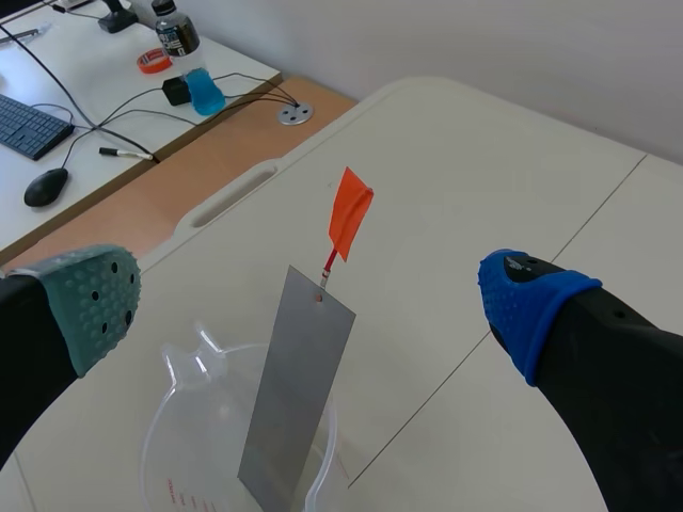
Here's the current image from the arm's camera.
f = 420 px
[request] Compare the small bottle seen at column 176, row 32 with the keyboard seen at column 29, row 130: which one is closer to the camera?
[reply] the small bottle
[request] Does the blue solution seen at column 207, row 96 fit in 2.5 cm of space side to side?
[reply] no
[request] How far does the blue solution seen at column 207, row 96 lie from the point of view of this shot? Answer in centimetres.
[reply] 88.6 cm
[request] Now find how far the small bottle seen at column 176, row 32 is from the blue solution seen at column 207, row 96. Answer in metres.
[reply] 0.146 m
